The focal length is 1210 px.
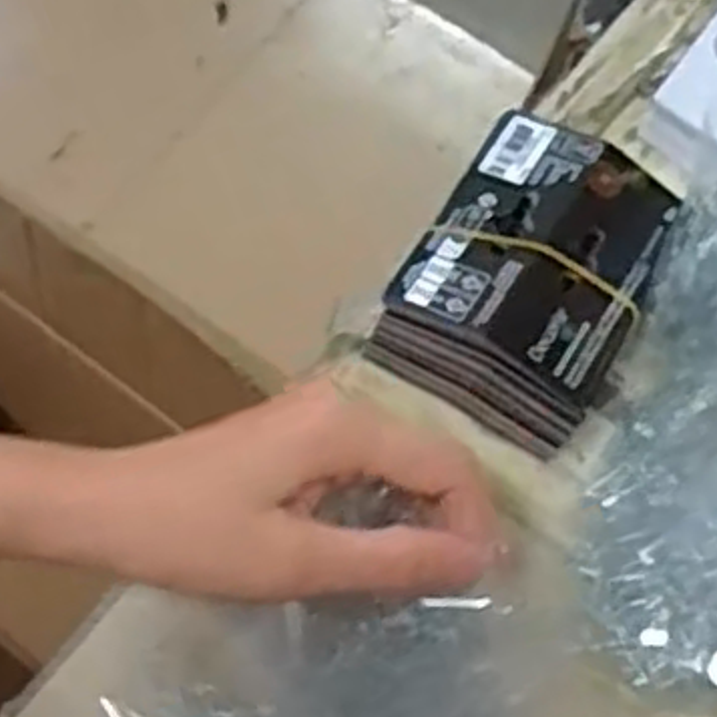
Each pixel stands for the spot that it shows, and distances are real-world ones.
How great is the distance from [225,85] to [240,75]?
2.4 centimetres

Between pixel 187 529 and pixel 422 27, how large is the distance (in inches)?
49.05

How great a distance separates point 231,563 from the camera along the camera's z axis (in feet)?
1.088

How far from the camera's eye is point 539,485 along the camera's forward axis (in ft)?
1.462

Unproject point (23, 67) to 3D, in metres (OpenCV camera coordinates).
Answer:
(-0.395, -0.340, 1.439)

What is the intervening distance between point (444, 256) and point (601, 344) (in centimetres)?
6.2

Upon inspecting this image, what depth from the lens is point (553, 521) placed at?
17.18 inches

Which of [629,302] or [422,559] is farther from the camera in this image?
[629,302]

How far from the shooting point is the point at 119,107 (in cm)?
139.8

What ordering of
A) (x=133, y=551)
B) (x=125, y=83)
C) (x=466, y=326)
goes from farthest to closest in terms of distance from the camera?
(x=125, y=83) > (x=466, y=326) > (x=133, y=551)

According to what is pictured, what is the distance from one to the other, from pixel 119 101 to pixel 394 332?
1043 mm

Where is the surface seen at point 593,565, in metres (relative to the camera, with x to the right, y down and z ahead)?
(0.079, 0.070, 0.417)

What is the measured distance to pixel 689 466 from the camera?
431 millimetres

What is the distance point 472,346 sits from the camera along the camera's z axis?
0.426 metres

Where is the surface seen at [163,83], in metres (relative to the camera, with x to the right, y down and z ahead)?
(-0.223, -0.310, 1.411)

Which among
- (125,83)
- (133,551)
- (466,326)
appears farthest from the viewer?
(125,83)

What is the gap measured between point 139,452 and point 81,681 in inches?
3.36

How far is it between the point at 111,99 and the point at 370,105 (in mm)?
294

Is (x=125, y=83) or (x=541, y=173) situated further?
(x=125, y=83)

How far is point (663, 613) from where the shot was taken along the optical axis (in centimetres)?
40.4

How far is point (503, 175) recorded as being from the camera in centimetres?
46.2

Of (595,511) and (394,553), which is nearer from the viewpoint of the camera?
(394,553)

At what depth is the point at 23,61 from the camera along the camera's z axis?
1436mm
